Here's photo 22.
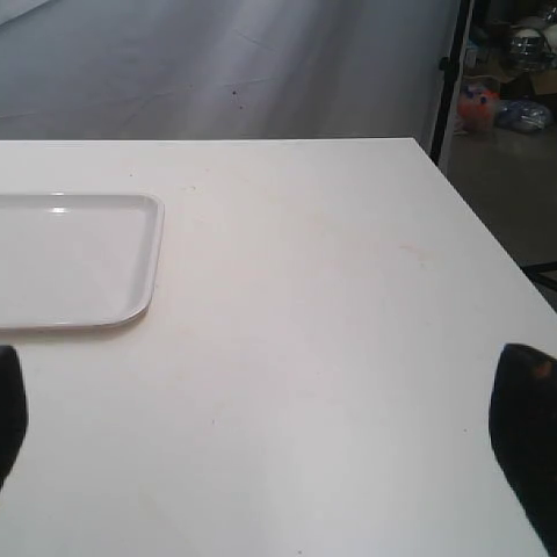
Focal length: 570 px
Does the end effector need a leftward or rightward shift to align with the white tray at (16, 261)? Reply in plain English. To line up with the white tray at (16, 261), the gripper must shift left.
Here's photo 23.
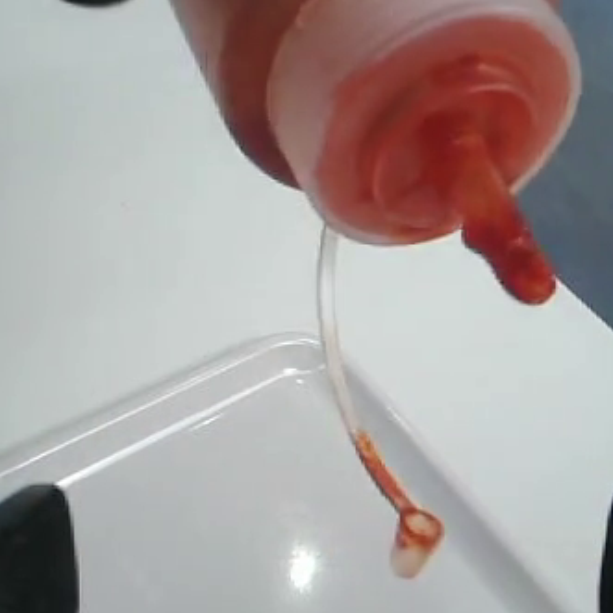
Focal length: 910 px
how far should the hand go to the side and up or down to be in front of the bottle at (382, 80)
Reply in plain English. Lining the jaws up with the bottle at (382, 80) requires a translation of 0.7 cm right and 6.3 cm up.
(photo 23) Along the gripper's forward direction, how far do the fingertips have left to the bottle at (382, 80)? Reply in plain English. Projected onto the approach axis, the distance from the fingertips to the bottle at (382, 80) comes to 3.2 cm.
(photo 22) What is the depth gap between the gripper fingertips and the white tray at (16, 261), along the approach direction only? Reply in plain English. Moving straight along its axis, the tool tip reaches the level of the white tray at (16, 261) after 34.8 cm.
